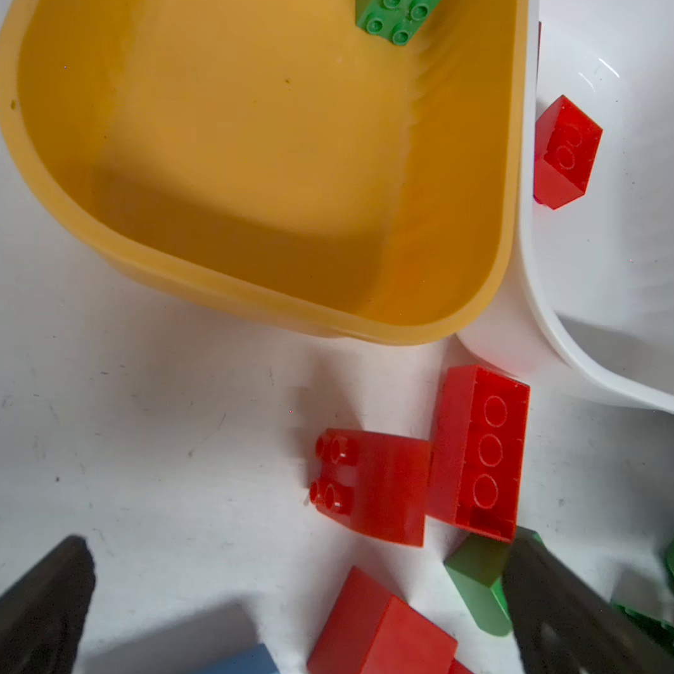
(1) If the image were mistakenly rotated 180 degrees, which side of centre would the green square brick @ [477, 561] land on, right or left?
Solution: left
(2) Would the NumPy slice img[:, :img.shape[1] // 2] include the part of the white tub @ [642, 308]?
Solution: no
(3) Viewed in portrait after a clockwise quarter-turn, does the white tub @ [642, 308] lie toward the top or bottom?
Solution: bottom
